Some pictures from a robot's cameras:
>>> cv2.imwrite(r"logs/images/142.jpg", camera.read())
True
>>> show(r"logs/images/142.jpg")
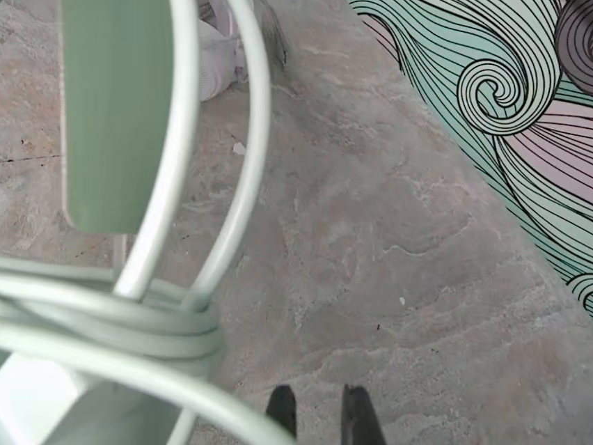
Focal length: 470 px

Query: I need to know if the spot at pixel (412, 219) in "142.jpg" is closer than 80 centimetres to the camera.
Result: Yes.
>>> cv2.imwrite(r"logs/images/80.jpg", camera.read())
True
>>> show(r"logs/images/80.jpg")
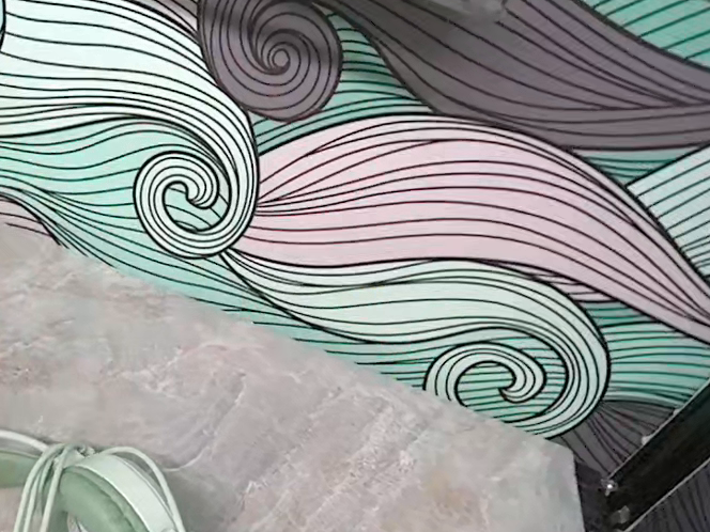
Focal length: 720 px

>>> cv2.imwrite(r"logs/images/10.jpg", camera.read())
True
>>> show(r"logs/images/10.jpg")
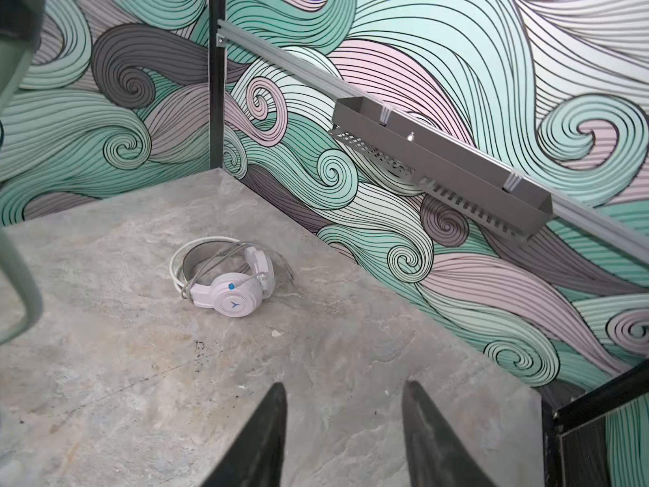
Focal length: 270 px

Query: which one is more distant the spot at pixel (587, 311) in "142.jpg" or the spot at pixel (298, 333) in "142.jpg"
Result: The spot at pixel (587, 311) in "142.jpg".
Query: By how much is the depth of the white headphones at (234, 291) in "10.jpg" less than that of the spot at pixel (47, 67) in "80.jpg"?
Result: 10.7 centimetres.
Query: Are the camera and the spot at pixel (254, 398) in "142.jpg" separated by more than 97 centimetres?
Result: No.
